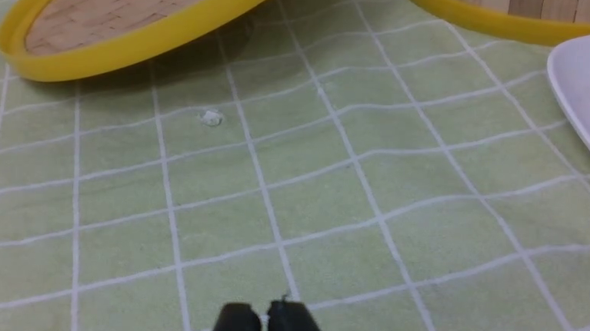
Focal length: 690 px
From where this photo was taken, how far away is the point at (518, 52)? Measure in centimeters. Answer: 41.6 centimeters
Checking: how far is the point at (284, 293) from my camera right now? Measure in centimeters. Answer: 29.7 centimeters
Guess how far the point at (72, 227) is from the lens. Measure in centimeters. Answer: 33.9 centimeters
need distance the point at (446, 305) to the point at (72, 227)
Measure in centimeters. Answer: 18.2 centimeters
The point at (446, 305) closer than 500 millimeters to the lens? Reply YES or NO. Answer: YES
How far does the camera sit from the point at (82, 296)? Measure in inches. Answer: 12.0 inches
